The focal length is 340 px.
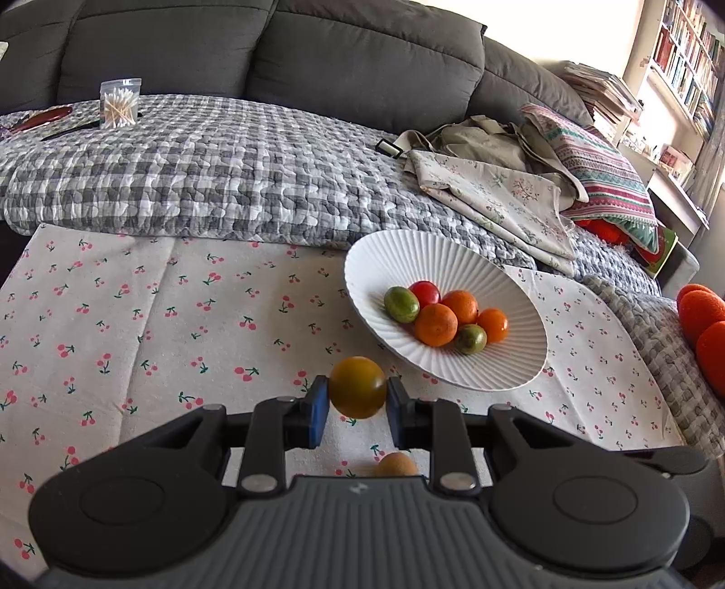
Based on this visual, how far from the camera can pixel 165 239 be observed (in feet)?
1.01

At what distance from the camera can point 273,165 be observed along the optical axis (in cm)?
36.7

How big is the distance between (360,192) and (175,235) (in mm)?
220

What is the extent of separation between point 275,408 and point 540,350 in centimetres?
27.6

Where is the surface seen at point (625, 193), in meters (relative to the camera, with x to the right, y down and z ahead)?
(0.615, -0.255, 0.561)

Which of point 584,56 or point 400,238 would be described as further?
point 584,56

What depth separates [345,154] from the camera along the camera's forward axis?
0.48 meters

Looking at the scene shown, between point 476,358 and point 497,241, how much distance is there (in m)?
0.24

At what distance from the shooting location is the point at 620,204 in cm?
55.1

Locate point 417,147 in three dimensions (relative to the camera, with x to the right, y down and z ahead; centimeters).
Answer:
(13.0, -34.4, 67.5)

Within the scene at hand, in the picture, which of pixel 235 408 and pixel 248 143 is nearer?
pixel 235 408

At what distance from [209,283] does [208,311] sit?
0.04m

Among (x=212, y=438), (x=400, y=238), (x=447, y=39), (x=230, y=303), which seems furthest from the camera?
(x=447, y=39)

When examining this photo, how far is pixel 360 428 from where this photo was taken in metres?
0.23

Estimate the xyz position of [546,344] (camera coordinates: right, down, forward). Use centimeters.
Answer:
(18.5, 4.0, 29.2)

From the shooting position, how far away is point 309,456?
201 millimetres

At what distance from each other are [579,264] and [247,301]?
0.55 m

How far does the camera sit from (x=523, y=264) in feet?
1.43

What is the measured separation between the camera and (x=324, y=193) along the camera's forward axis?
0.37m

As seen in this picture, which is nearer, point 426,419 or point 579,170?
point 426,419

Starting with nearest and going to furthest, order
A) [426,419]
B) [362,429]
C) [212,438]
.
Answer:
1. [212,438]
2. [426,419]
3. [362,429]

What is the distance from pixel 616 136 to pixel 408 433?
5.505 ft

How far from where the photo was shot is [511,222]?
466 mm
